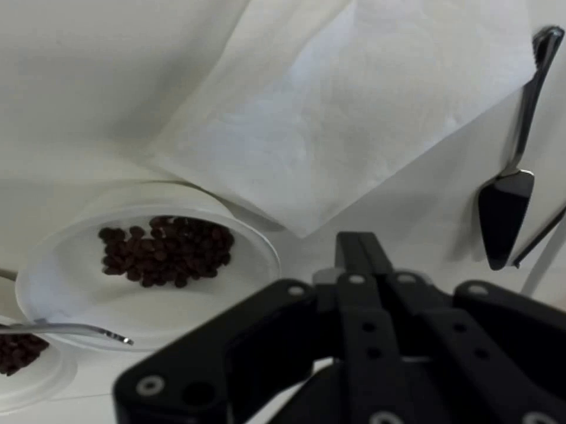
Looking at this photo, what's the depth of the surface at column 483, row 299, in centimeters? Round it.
approx. 12 centimeters

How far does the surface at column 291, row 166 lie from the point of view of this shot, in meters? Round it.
approx. 0.28 meters

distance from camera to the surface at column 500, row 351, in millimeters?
approx. 91 millimeters

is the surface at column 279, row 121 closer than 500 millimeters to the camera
yes

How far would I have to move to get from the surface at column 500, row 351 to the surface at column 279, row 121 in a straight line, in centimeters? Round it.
approx. 19 centimeters

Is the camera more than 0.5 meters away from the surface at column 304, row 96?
no

